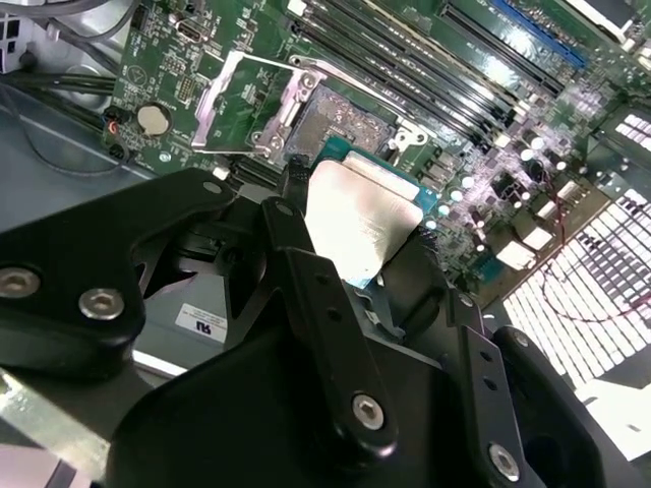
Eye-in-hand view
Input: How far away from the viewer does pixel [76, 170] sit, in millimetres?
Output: 259 mm
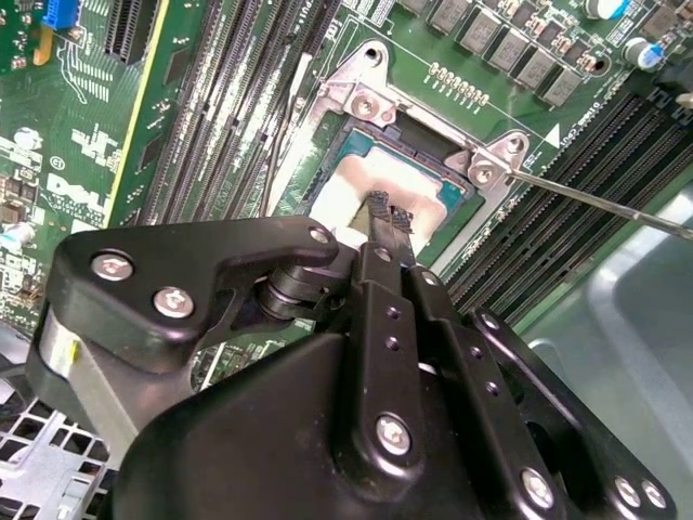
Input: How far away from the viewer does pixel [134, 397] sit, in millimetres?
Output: 64 mm
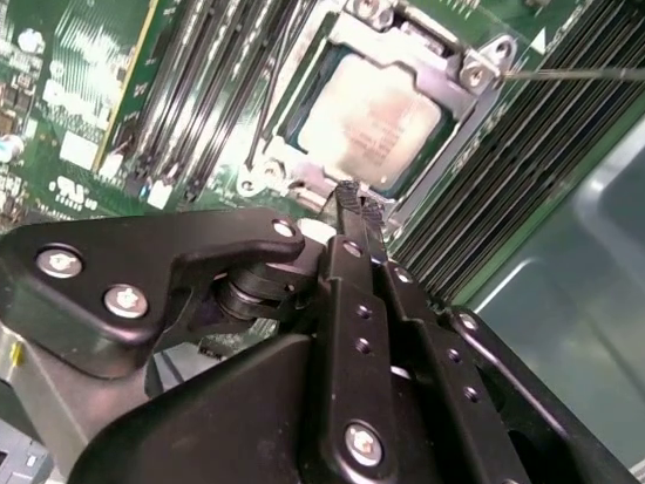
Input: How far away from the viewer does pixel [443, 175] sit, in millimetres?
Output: 192 mm
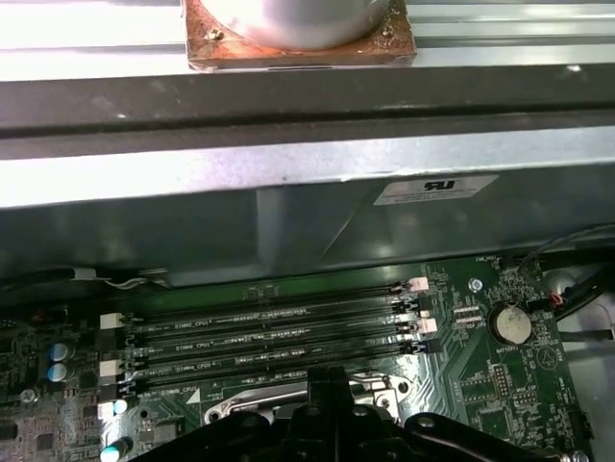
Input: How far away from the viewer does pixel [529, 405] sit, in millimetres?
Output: 199 mm
